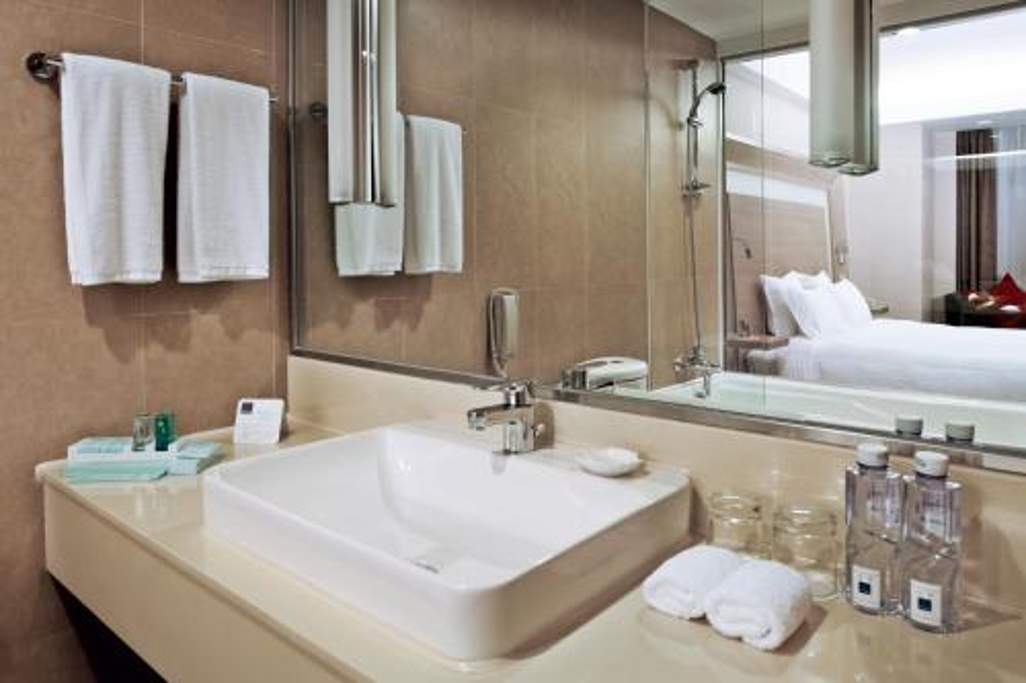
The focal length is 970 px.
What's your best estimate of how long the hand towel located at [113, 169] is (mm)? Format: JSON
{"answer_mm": 325}
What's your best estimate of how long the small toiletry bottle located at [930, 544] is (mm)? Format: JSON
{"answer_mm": 167}
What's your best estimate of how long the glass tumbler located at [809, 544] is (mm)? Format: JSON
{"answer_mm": 107}
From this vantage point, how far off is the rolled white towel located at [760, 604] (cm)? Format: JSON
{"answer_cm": 88}
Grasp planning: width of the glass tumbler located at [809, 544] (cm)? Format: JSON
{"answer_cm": 7}
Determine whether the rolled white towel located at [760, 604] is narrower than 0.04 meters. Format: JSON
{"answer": false}
